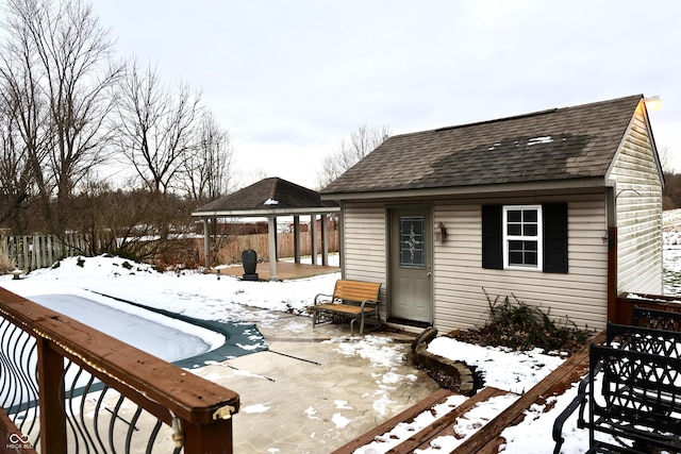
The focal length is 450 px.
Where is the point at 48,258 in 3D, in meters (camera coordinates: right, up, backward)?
(-10.51, -1.15, -16.02)

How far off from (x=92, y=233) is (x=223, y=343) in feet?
35.4

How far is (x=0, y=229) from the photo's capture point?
16.8 m

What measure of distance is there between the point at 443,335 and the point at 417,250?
1.74 m

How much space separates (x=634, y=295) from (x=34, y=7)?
2277cm

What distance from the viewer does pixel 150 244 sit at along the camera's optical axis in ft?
54.1

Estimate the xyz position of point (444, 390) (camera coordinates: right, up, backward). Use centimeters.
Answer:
(116, -183, -498)

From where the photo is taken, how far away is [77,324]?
5.21ft

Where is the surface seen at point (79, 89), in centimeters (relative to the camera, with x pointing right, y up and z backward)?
(-1133, 595, -1930)

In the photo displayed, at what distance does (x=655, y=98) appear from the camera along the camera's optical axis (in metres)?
7.42

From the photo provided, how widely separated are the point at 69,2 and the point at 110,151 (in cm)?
635

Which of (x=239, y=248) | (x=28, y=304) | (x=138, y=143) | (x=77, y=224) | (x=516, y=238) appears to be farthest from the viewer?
(x=138, y=143)

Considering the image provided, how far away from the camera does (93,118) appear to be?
64.1 feet

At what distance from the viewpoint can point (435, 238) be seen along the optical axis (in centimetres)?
781

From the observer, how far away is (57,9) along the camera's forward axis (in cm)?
1873

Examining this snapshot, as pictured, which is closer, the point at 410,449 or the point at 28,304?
the point at 28,304

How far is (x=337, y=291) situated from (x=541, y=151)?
4.44m

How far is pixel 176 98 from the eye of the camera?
965 inches

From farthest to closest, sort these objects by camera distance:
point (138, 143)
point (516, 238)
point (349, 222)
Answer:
1. point (138, 143)
2. point (349, 222)
3. point (516, 238)

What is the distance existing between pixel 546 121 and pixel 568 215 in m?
2.30

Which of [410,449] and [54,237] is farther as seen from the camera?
[54,237]

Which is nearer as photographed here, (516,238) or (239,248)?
(516,238)

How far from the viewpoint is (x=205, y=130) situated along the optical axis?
25.8 m
